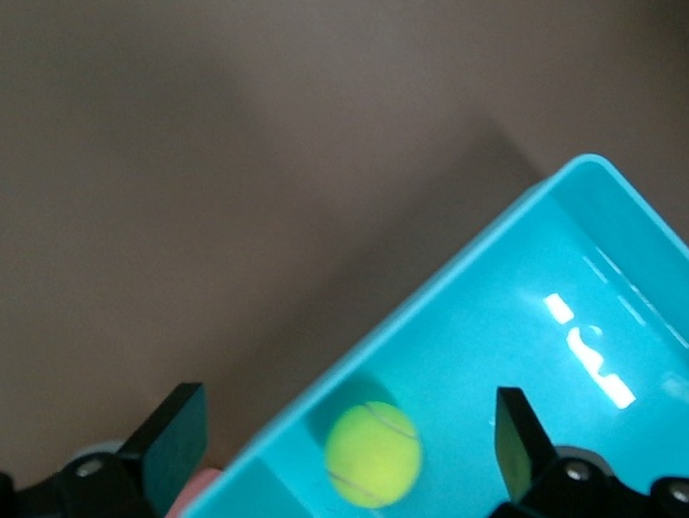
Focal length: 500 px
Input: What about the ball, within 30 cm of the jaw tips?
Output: Yes
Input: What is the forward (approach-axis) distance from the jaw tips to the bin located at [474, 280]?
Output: 19.2 cm in the pointing direction.
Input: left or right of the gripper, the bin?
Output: Easy: right.
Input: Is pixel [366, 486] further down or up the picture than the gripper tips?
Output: In the picture, pixel [366, 486] appears further down.
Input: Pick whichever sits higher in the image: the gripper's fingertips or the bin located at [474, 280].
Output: The bin located at [474, 280] is higher in the image.
